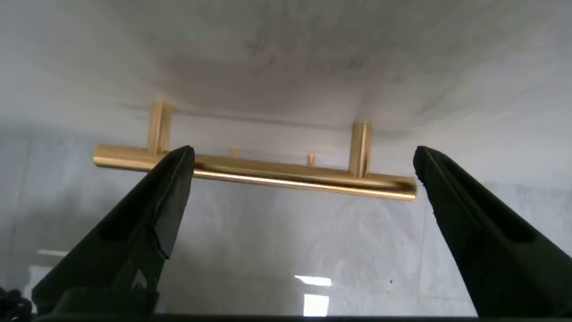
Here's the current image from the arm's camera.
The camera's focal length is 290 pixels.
> distance camera the point at (280, 258)
I need it in mm.
Its depth is about 568 millimetres.
> Camera-to-point at (407, 299) range in mm?
Depth: 582 millimetres.
> What depth does the camera see the point at (208, 277) at in mm?
It's roughly 579 millimetres from the lens.
> I want to know how far the point at (195, 244) is from the camera. I need it in mm.
Approximately 566 millimetres.
